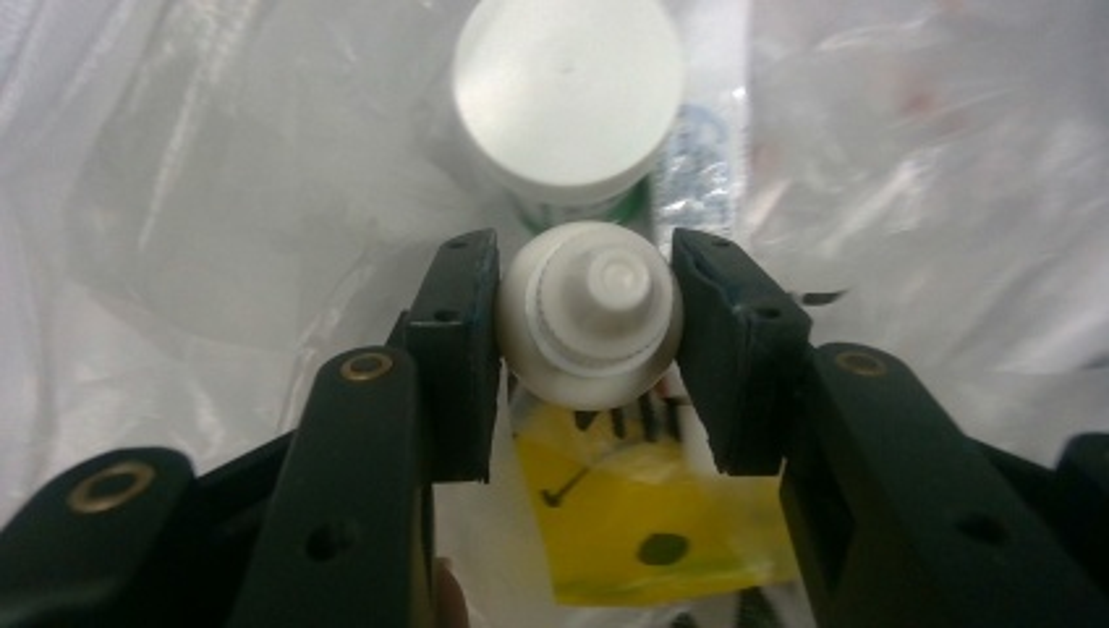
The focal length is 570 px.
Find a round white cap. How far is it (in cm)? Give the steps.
Location: (568, 64)
Edges: (456, 102), (678, 102)
Size in the image = 678 - 456 = 222 px
Physical size: about 3.9 cm
Distance = focal length * physical size / size in the image = 570 * 3.9 / 222 = 10.0 cm
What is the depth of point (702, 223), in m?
0.135
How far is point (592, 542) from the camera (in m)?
0.129
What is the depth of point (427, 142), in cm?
15.0
